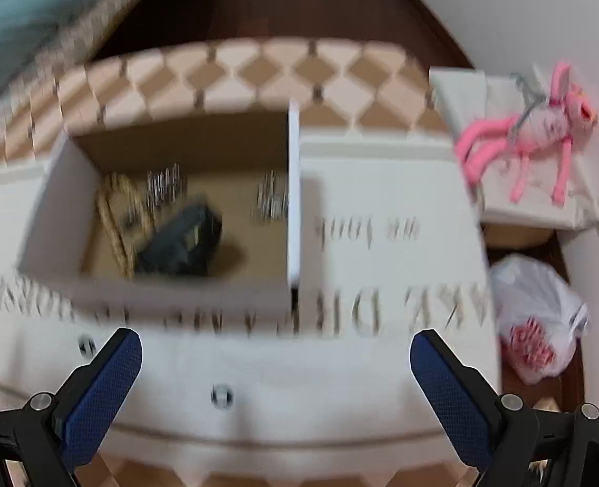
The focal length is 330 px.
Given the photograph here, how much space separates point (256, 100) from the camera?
0.294 m

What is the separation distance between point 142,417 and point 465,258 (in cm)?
26.0

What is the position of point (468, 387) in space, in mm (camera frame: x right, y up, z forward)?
(47, -39, 74)

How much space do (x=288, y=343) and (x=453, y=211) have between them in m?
0.166

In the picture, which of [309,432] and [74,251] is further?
[74,251]

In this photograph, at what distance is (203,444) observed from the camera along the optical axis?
0.566ft

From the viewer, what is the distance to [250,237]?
0.232 m

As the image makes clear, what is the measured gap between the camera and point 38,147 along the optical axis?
27.8 centimetres

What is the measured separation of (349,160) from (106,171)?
8.19 inches

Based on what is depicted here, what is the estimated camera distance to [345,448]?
17.4 cm

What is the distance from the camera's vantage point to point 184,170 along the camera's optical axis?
24.6 cm

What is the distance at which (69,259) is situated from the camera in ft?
0.663

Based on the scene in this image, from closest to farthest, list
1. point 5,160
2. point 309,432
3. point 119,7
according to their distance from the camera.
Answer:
point 309,432 → point 5,160 → point 119,7

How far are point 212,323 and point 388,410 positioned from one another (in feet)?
0.425

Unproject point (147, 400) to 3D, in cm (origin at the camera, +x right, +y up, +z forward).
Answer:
(-9.9, -10.6, 18.2)

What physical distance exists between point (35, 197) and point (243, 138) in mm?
233

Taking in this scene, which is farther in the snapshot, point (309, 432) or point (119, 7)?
point (119, 7)

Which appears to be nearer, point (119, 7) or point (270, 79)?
point (270, 79)

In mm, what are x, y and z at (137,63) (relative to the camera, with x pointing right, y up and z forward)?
(-203, 230, 331)

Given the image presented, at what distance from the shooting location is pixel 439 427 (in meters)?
0.178

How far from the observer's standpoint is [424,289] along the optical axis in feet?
0.717

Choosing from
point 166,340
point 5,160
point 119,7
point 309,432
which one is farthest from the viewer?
point 119,7

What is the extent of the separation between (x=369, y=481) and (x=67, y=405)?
0.185 metres
